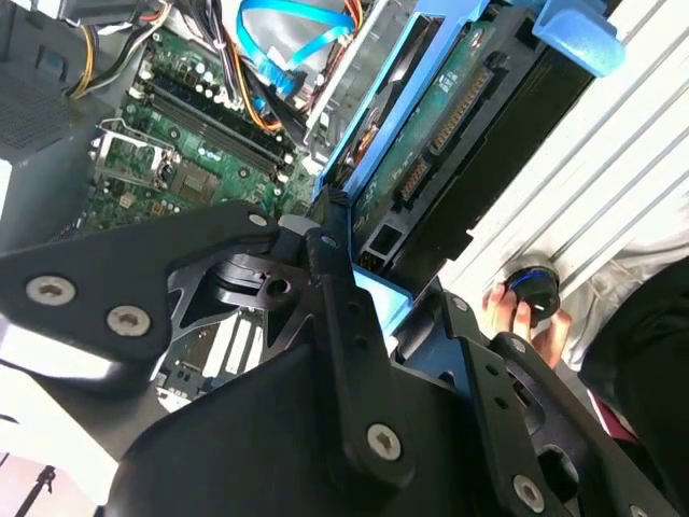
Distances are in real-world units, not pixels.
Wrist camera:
Point (x=417, y=450) from point (x=466, y=359), distance? -> Approx. 3.1 centimeters
what is distance of point (x=466, y=359) to the camera -> Approx. 9.5 centimeters
From where this photo was taken, how far away is point (x=570, y=461)? -> Approx. 9.2 centimeters
What is the Euclidean distance between point (x=464, y=332) and point (x=545, y=165)? -> Approx. 39.3 centimeters
what depth is point (x=464, y=332) at -> Approx. 11.2 centimeters
Point (x=545, y=165) is how far from the camera? -> Approx. 44.3 centimeters
